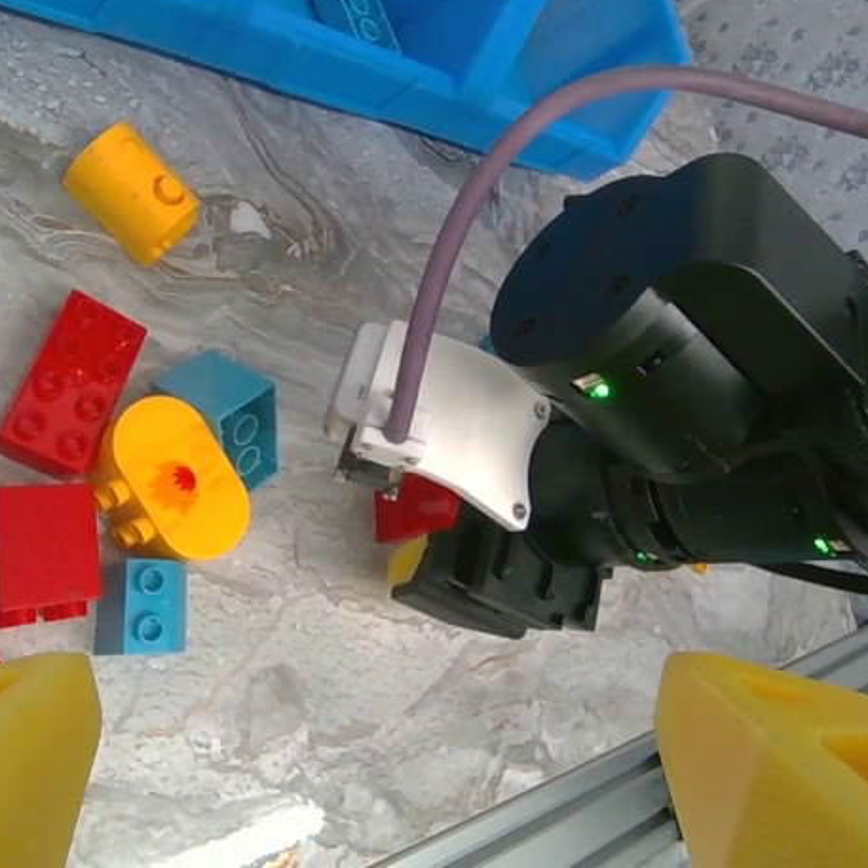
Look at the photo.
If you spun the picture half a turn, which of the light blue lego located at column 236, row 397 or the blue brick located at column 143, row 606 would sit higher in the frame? the blue brick
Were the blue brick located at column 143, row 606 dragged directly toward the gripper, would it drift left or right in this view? right
